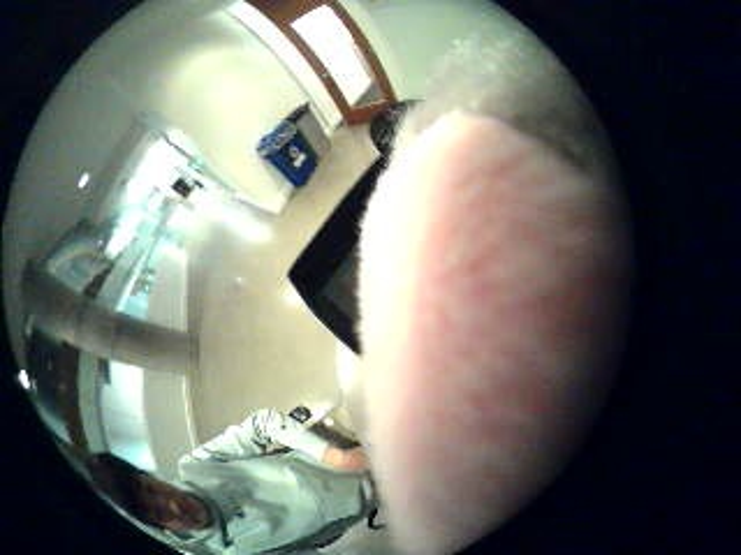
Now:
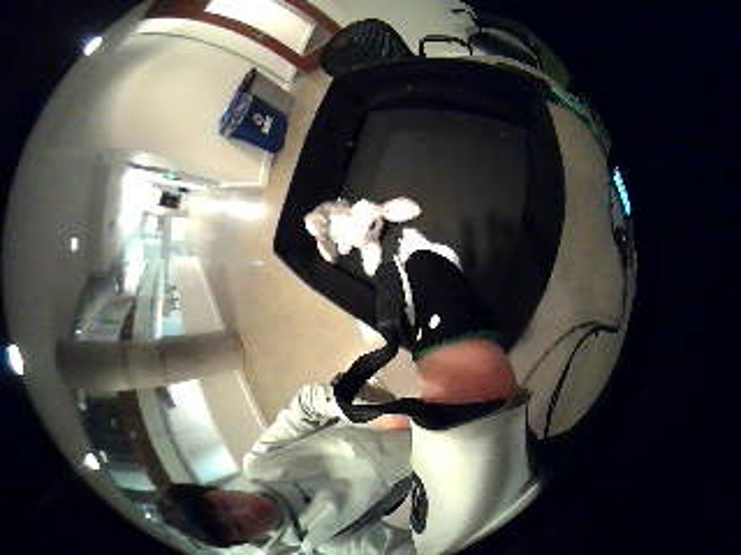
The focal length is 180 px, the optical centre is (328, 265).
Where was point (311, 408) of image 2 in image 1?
[263, 431]
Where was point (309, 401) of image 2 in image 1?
[263, 424]
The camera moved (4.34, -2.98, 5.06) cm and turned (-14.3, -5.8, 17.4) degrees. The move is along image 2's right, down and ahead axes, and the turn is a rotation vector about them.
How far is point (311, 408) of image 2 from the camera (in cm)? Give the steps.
In image 1: (263, 431)
Lens distortion: too large to triangulate
Depth by eye ≈ 45.7 cm
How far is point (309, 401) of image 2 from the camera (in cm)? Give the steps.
In image 1: (263, 424)
Lens distortion: too large to triangulate
Depth by eye ≈ 47.3 cm
